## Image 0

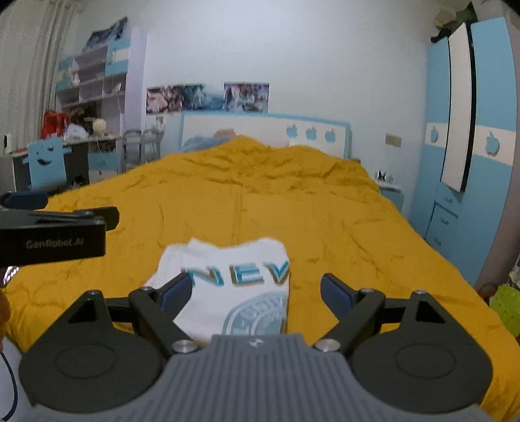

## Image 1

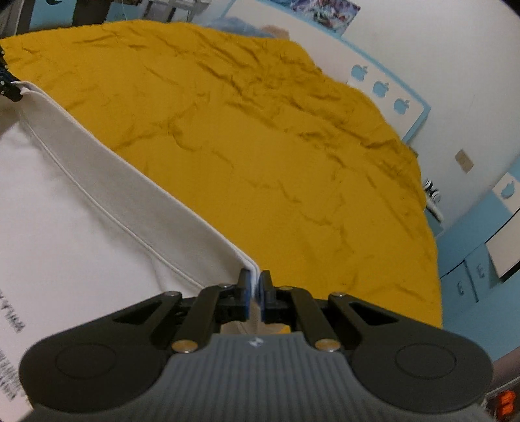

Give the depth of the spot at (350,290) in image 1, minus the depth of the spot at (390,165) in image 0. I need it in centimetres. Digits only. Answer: -179.8
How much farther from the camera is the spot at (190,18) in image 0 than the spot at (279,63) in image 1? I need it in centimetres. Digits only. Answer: 81.2
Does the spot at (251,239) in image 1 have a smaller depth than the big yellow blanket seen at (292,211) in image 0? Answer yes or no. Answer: Yes.
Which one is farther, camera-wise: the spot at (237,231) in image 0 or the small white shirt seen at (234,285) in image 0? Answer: spot at (237,231) in image 0
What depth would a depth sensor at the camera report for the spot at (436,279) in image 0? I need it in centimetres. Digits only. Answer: 46.5
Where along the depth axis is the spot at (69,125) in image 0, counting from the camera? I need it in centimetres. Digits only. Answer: 194.1
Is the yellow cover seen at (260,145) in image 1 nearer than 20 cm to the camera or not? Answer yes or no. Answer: No.
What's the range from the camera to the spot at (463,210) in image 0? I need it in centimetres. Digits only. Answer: 131.9
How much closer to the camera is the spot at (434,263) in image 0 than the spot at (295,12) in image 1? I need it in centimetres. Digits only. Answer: 66.4
